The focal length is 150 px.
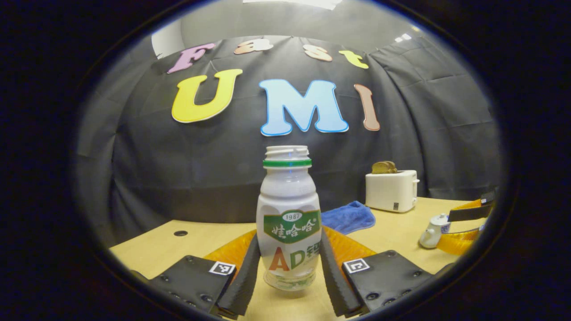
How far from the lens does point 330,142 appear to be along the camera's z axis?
23.27 inches

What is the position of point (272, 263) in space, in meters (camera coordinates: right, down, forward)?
(-0.013, 0.105, 0.100)

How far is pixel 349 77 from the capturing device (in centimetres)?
65.5

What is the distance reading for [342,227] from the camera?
358 millimetres

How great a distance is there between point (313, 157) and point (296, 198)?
48.3 centimetres

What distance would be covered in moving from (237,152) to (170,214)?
1.589 ft

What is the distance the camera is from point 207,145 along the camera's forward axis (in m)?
0.497

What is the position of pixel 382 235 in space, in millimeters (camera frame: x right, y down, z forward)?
(263, 224, 276)

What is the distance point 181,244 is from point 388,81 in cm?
143.2

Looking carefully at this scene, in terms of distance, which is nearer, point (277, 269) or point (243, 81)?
point (277, 269)

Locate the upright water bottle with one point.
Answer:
(289, 218)

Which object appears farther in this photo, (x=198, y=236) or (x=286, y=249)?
(x=198, y=236)

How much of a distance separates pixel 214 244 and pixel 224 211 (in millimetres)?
193

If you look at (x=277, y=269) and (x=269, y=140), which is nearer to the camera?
(x=277, y=269)

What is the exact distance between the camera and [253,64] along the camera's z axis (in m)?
0.549

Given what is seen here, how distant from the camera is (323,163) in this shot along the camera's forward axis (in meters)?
0.577

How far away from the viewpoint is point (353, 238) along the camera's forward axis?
11.88 inches

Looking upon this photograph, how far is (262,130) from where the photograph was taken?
53.0 centimetres
